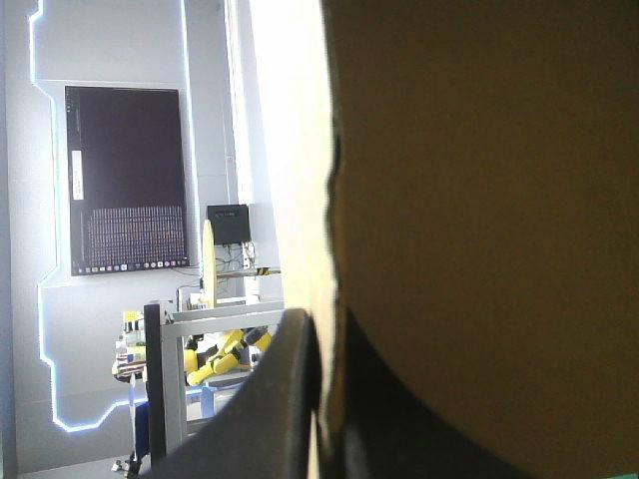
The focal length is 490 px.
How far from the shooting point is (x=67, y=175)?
367.0 centimetres

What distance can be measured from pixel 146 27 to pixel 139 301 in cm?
214.4

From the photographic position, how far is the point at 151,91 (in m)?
3.873

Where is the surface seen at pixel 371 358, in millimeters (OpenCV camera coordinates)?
(10, 26, 90)

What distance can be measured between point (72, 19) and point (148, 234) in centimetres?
171.7

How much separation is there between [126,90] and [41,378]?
2.206m

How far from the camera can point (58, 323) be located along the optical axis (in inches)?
142.25

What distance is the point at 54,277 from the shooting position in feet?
11.883

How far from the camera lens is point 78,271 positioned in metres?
3.642

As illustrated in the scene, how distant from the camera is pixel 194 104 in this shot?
396.5cm

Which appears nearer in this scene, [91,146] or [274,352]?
[274,352]

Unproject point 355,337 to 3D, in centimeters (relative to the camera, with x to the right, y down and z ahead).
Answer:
(0.8, 2.5, 9.8)

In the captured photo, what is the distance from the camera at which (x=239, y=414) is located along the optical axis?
0.074 metres

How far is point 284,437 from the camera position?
0.067 m

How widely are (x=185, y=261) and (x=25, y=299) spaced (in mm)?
1121

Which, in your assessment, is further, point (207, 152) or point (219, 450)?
point (207, 152)

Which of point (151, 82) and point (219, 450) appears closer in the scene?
point (219, 450)

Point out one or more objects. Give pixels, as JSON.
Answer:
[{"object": "board", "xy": [479, 200]}]
